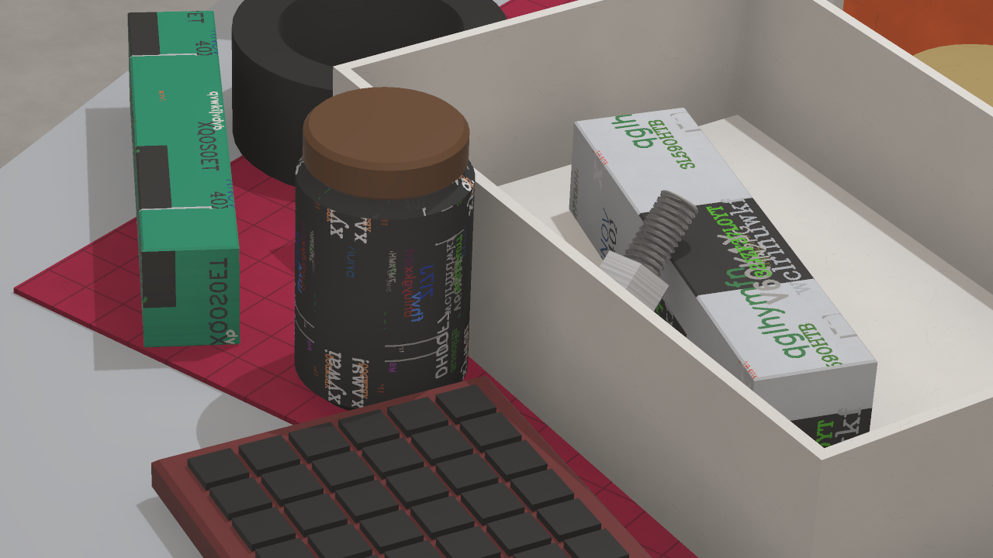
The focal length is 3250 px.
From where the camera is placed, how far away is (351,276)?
44.58 inches

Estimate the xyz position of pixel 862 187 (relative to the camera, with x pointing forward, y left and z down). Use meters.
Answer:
(1.301, -0.146, -0.037)

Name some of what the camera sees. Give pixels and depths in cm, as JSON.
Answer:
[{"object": "box", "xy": [182, 182], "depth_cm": 121.9}]

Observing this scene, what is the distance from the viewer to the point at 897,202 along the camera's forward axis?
4.214ft

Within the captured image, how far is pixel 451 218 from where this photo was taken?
3.709 ft

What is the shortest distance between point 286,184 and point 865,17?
4.552ft

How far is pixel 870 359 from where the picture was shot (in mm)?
1131

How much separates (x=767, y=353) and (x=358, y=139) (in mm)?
161

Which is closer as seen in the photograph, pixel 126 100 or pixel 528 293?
pixel 528 293

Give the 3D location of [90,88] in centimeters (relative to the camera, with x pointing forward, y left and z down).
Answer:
(279.6, 34.9, -16.4)

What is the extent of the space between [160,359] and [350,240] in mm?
110

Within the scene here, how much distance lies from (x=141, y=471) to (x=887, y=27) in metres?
1.572

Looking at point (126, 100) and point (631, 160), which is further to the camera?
point (126, 100)

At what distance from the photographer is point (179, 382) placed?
46.69 inches

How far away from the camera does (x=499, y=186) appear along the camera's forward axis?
1304 millimetres

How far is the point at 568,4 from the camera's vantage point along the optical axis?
1285mm

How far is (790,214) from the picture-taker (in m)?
1.294

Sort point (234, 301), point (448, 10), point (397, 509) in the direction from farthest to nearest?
point (448, 10) → point (234, 301) → point (397, 509)
